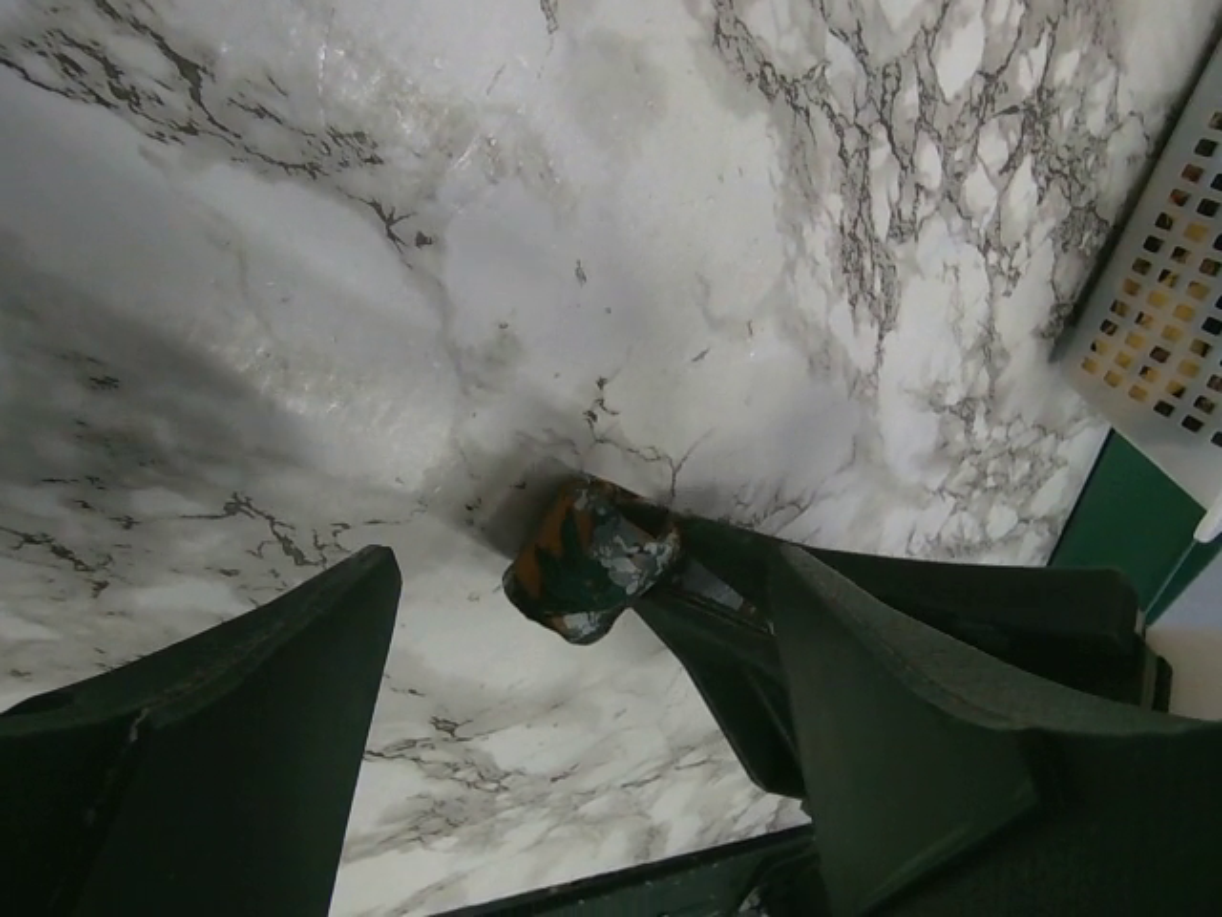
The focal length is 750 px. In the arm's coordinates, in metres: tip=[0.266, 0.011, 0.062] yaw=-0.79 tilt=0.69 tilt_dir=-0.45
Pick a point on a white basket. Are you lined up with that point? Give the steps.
White basket: at (1142, 352)
Where the gripper would land, going straight down: (460, 445)
Offset right in the image: about 0.324 m
Offset up in the image: about -0.065 m, after correcting for the viewing angle (in raw pixels, the point is above the landing spot)
Image right, in the arm's axes = (cos(yaw), sin(yaw)) = (cos(-0.79), sin(-0.79)) = (0.704, -0.710)
Image up, in the arm's axes = (-sin(yaw), cos(yaw)) = (0.710, 0.704)
Move = offset right * image right + offset up * image up = 0.324 * (0.704, -0.710) + (-0.065) * (0.710, 0.704) = (0.182, -0.276) m
Target = tip + move = (0.266, 0.011) + (0.182, -0.276) = (0.448, -0.265) m
Distance to move = sqrt(0.182^2 + (-0.276)^2) = 0.331 m
Lined up (within 0.02 m)? 0.331 >= 0.02, so no
